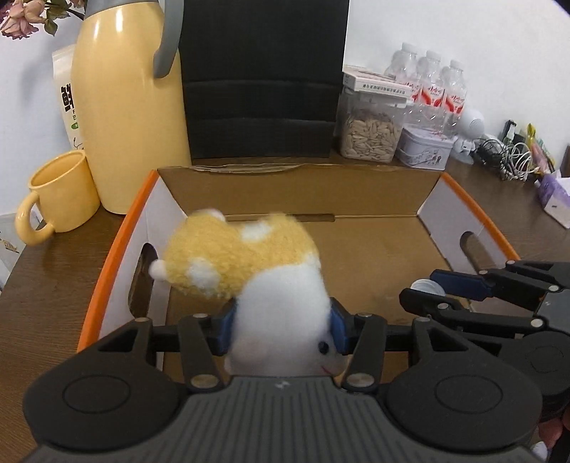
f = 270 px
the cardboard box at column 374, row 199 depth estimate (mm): 293
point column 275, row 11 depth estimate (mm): 270
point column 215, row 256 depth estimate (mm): 135
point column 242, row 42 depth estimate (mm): 300
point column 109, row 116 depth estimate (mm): 210
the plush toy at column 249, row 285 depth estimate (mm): 129
